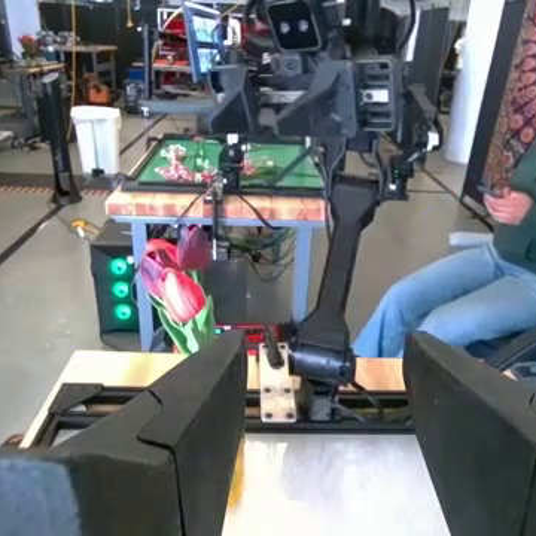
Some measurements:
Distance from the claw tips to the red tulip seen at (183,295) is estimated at 304mm.
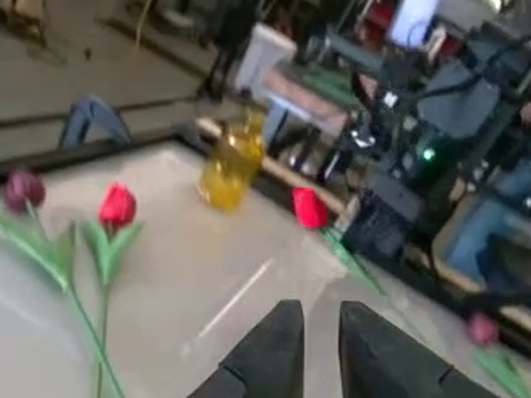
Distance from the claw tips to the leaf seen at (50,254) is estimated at 380mm.
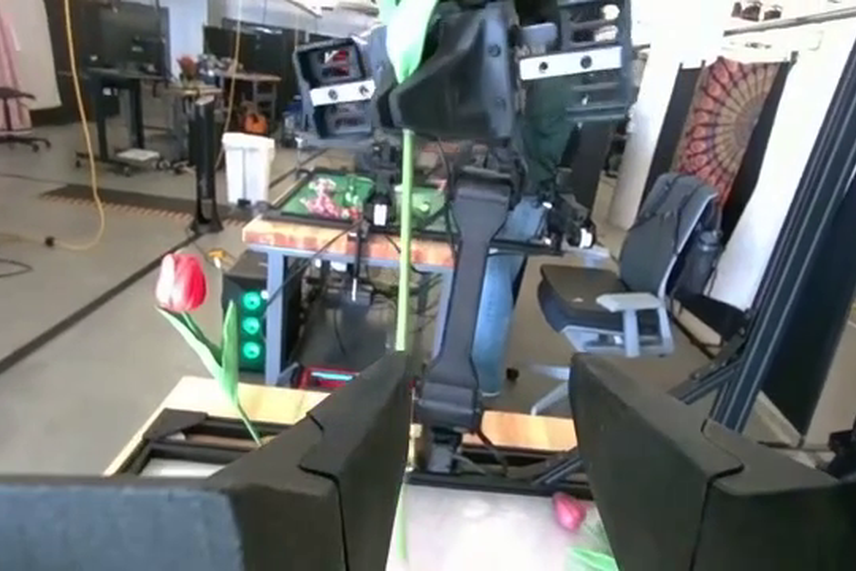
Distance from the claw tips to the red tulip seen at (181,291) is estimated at 370mm.
